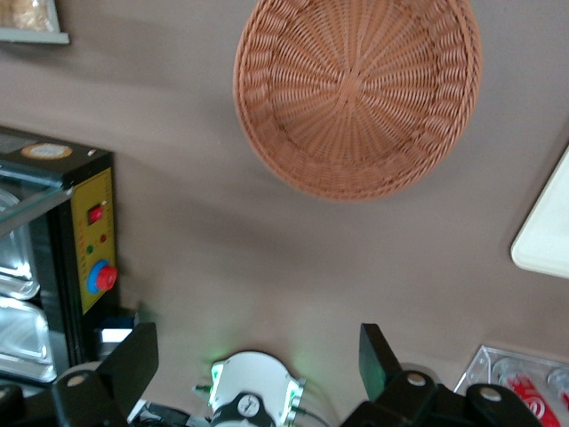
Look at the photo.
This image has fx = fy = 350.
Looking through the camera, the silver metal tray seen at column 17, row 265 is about 543 millimeters away.
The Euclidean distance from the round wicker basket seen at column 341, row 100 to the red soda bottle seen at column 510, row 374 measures 560 millimeters.
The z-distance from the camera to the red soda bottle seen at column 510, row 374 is 607 millimeters.
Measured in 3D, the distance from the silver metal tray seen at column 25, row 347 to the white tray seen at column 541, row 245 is 897 millimeters.
